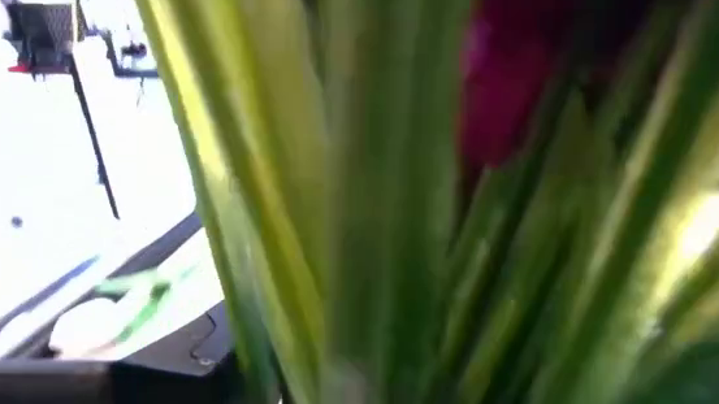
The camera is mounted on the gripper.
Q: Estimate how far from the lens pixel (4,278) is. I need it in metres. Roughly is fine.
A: 1.6 metres
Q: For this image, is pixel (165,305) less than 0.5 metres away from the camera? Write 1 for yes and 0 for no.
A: 1
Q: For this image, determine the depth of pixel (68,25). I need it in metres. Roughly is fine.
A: 1.8 metres
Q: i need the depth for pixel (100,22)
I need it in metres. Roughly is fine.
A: 1.8 metres
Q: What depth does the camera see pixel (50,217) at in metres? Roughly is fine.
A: 2.0 metres
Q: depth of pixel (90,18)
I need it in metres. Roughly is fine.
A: 1.8 metres
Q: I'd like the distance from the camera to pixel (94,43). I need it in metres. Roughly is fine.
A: 1.8 metres
